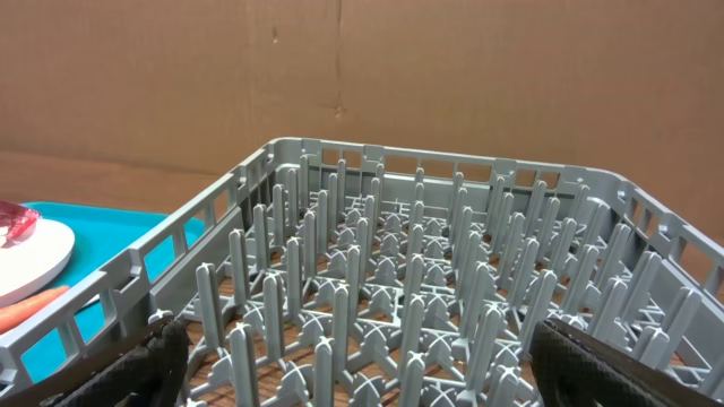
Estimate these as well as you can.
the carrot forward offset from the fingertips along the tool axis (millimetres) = 172
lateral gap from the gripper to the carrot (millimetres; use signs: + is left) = +296
